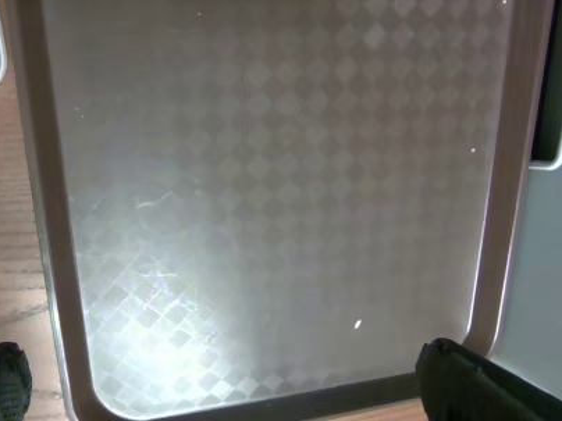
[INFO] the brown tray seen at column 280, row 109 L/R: Right
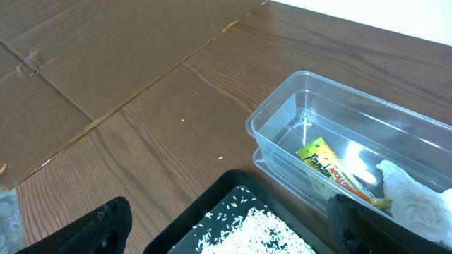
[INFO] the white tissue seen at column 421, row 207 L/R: Right
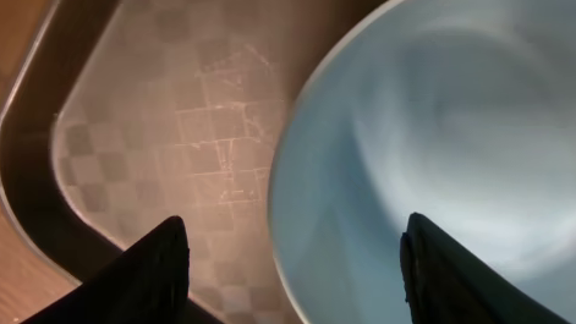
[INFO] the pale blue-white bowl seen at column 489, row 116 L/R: Right
